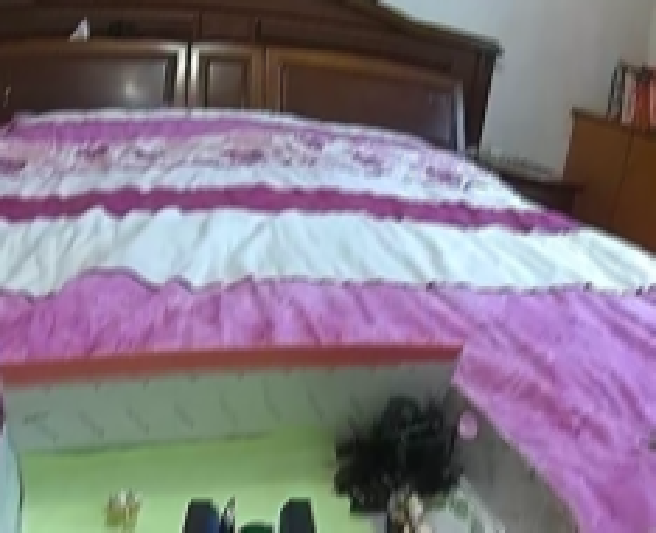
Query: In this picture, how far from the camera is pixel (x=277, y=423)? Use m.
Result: ~0.34 meters
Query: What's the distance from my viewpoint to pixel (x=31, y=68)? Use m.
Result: ~1.68 meters
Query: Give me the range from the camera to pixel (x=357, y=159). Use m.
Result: ~1.46 meters
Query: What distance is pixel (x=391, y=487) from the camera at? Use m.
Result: ~0.32 meters
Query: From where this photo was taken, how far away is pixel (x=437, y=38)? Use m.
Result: ~2.09 meters
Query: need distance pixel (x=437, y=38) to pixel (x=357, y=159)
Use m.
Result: ~0.94 meters
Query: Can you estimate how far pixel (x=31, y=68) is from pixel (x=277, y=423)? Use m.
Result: ~1.81 meters
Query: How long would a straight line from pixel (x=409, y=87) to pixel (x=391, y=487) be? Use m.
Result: ~1.93 meters
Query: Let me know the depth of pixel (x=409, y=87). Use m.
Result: ~2.06 meters
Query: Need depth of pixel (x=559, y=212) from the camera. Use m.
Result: ~2.10 meters
